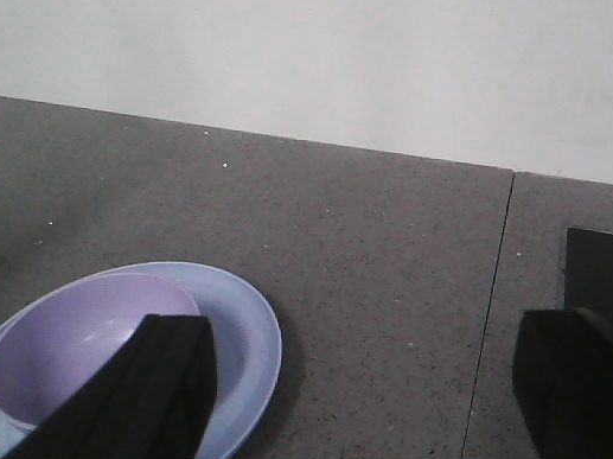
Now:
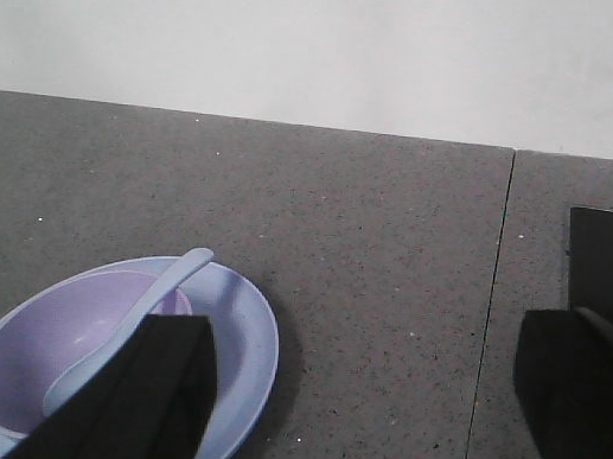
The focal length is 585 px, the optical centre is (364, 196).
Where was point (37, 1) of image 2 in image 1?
[55, 13]
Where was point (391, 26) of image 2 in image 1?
[398, 48]
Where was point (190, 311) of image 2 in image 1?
[193, 313]
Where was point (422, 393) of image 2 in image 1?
[419, 401]
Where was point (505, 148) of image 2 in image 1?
[505, 170]
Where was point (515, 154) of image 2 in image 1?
[514, 176]
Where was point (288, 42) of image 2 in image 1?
[298, 60]
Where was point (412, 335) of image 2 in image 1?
[410, 344]
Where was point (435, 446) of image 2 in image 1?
[431, 452]
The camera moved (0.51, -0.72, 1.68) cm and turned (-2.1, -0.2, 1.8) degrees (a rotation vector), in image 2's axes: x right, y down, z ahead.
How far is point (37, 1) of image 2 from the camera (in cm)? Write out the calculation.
In image 1: (55, 13)
Lens distortion: small
Corrected for the turn = (55, 13) rotated by (2.1, 0.2, -1.8) degrees = (48, -1)
Parallax in x = 48 − 37 = 11 px
Pixels from centre = 48 − 364 = -316 px
Depth = (focal length × move right − pixels from centre × move ahead) ÷ parallax = (585 × 0.51 − (-316) × 1.68) ÷ 11 = (298.35 − (-530.88)) ÷ 11 = 829.23 ÷ 11 = 75.4 cm
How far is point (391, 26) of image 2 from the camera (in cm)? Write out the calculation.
In image 1: (398, 48)
Lens distortion: small
Corrected for the turn = (398, 48) rotated by (2.1, 0.2, -1.8) degrees = (395, 24)
Parallax in x = 395 − 391 = 4 px, too small to triangulate
Estimated depth ≈ 63.1 cm
